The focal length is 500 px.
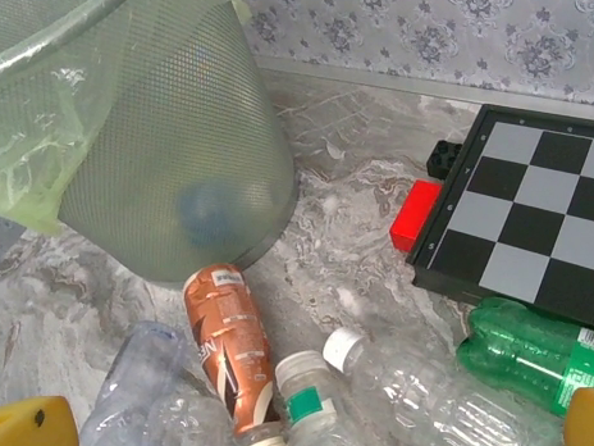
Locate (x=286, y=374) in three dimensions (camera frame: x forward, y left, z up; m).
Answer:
(0.372, 0.008, -0.113)

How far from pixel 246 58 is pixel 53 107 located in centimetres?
16.2

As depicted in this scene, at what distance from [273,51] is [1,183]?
1.510 feet

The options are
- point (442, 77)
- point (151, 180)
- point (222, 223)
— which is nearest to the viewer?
point (151, 180)

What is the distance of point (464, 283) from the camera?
0.38 metres

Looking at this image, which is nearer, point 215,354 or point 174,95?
point 174,95

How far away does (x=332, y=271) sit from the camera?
0.46 m

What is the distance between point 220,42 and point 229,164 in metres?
0.09

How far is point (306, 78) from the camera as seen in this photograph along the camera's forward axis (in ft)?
2.09

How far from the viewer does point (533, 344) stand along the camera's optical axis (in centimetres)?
31.6

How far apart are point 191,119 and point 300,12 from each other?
1.071ft

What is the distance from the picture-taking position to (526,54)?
1.599 feet

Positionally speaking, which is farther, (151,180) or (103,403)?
(103,403)

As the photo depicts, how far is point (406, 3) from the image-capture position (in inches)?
20.31

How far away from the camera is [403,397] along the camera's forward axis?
325 mm

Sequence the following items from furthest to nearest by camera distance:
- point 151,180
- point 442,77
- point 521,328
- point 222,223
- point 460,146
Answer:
point 442,77 → point 460,146 → point 222,223 → point 151,180 → point 521,328

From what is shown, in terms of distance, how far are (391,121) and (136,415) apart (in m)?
0.38

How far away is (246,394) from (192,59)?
24.3 centimetres

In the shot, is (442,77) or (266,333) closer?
(266,333)

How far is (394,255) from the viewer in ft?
1.48

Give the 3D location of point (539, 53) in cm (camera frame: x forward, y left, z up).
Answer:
(47.8, -23.7, 16.6)

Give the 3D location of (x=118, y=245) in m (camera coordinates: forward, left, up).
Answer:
(0.431, 0.152, -0.019)

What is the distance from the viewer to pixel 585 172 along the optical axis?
38.8cm
